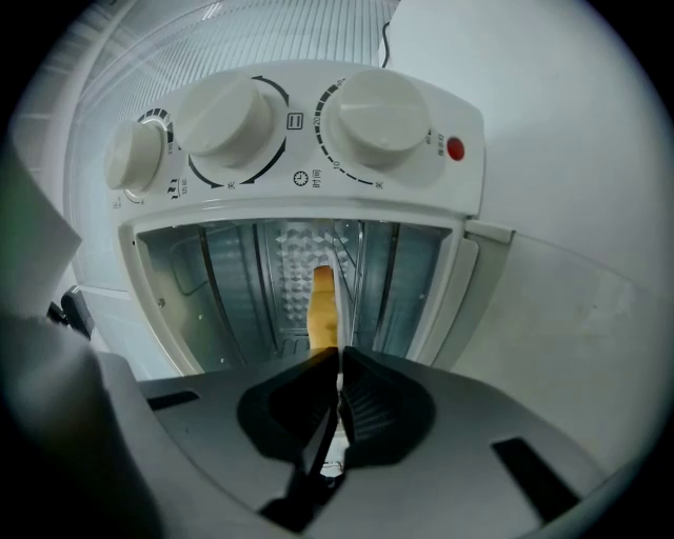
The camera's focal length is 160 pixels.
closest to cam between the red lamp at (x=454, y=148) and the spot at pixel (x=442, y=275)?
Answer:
The red lamp at (x=454, y=148).
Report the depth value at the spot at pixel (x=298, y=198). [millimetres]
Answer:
Roughly 65 mm.
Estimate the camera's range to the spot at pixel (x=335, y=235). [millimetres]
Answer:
Roughly 328 mm.
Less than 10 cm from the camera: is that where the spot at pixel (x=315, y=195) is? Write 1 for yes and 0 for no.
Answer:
1
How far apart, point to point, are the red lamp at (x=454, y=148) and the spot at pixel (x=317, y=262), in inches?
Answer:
Roughly 12 in.
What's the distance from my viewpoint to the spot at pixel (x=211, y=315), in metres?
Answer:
Roughly 0.15 m.
